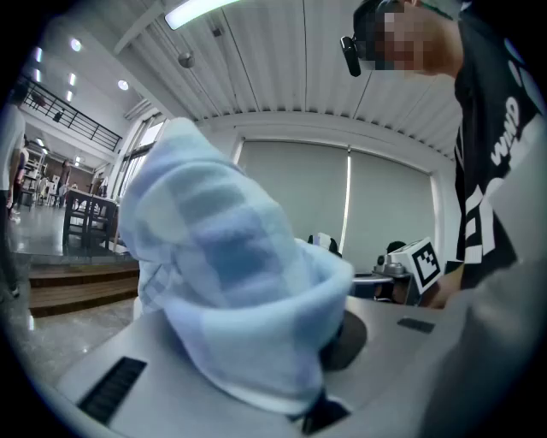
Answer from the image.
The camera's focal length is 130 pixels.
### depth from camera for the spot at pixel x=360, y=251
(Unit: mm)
approx. 1555 millimeters

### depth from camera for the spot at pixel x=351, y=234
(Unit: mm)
approx. 1603 millimeters

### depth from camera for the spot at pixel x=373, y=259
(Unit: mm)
approx. 1507 millimeters

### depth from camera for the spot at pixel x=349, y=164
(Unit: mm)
approx. 1721 millimeters

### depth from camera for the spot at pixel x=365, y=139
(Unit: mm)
approx. 1564 millimeters

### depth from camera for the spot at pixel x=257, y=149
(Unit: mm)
approx. 1935 millimeters

